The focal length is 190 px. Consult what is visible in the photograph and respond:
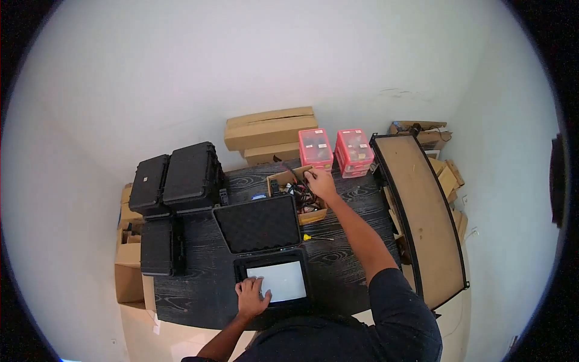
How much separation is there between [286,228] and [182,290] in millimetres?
571

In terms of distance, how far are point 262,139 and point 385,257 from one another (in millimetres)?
912

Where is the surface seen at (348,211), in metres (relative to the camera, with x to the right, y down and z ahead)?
(0.191, 0.089, 0.508)

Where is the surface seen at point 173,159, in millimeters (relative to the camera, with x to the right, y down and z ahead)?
(-485, -97, 725)

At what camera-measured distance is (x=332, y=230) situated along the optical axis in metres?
0.769

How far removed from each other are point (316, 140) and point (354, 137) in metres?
0.182

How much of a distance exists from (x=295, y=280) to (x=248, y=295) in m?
0.183

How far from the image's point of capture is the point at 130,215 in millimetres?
1318

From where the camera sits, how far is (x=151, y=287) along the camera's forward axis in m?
0.660

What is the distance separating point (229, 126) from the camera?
1122 mm

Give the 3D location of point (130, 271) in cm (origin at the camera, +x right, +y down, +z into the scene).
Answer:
(-106.6, 63.8, 85.0)

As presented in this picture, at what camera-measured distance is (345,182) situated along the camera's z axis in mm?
859

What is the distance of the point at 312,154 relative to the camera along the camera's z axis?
2.560 feet

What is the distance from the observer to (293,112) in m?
1.125

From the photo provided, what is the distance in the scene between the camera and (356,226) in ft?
1.554

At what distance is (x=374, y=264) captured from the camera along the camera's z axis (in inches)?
15.12

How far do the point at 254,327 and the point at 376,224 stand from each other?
70.0cm

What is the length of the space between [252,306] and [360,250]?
407mm
